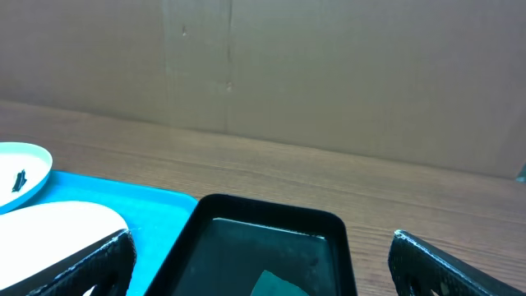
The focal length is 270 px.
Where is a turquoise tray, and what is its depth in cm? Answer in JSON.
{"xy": [156, 218], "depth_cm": 36.3}
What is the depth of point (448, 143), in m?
0.577
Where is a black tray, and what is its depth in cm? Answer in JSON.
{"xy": [271, 212], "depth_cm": 35.9}
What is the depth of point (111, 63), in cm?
63.1
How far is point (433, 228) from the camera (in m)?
0.403
